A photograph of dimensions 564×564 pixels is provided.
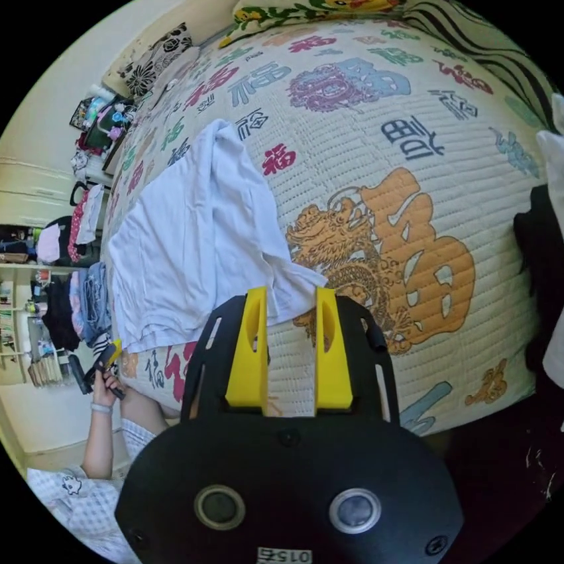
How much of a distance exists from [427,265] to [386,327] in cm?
5.6

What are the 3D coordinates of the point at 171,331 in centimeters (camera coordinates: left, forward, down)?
(16.5, 24.4, 7.0)

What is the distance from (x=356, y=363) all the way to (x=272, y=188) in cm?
16.8

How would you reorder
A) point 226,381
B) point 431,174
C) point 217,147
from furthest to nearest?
point 217,147 > point 431,174 > point 226,381

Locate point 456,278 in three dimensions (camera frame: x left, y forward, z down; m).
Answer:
(-0.127, 0.099, -0.005)

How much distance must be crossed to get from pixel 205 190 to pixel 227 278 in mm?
121

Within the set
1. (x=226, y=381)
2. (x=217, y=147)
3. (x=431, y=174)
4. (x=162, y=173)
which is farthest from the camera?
(x=162, y=173)

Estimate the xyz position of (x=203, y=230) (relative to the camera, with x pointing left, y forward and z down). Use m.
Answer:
(0.094, 0.210, -0.063)

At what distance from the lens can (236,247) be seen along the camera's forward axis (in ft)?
0.62

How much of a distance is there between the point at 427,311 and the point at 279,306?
11.9cm

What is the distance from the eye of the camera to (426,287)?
109 millimetres

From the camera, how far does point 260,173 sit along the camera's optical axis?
0.590 ft

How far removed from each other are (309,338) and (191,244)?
18.1 centimetres

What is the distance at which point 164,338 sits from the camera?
0.26 metres

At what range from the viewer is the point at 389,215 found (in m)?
0.12

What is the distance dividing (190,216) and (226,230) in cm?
7.5

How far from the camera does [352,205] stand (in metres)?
0.14

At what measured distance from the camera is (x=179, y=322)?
9.20 inches

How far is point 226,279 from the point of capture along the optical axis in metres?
0.19

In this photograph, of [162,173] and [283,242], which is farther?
[162,173]

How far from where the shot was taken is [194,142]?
9.70 inches

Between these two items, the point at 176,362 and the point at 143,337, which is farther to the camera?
the point at 143,337

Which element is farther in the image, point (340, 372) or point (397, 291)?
point (397, 291)
